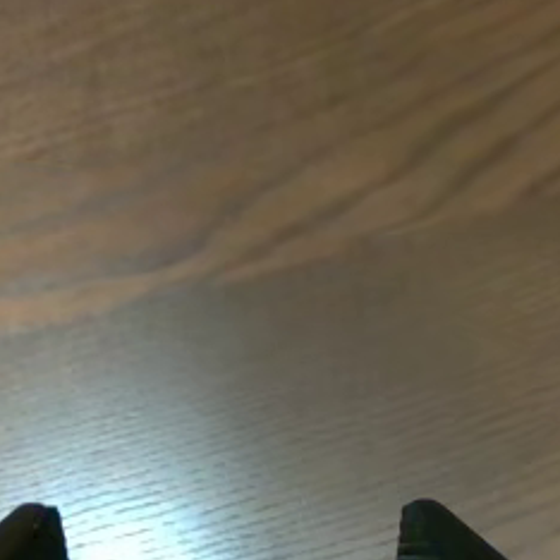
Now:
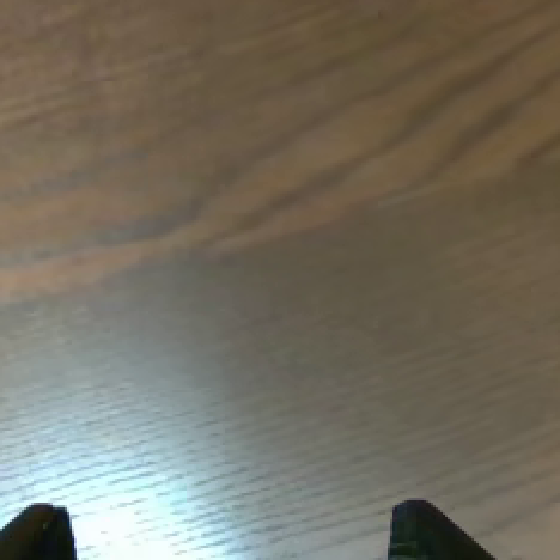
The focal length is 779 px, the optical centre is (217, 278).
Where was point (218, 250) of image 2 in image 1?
[224, 280]
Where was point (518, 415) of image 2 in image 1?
[522, 444]
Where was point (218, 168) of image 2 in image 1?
[224, 200]
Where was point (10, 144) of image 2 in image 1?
[19, 177]
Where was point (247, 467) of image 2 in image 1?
[253, 497]
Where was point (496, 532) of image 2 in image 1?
out of view
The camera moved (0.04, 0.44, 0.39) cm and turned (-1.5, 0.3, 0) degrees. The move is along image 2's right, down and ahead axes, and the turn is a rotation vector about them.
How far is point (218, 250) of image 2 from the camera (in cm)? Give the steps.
In image 1: (224, 280)
Lens distortion: small
With the camera's turn undone = (224, 280) rotated by (1.5, -0.3, 0) degrees = (220, 260)
Shift in y = 260 - 250 = 10 px
Pixels from centre = 260 - 278 = -18 px
Depth = (focal length * move down - pixels from centre * move ahead) / shift = (779 * 0.44 - (-18) * 0.39) / 10 = (342.76 - (-7.02)) / 10 = 349.78 / 10 = 35.0 cm
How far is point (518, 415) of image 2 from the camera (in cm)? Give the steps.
In image 1: (522, 444)
Lens distortion: small
With the camera's turn undone = (522, 444) rotated by (1.5, -0.3, 0) degrees = (516, 422)
Shift in y = 422 - 415 = 7 px, too small to triangulate
Depth: about 36.0 cm
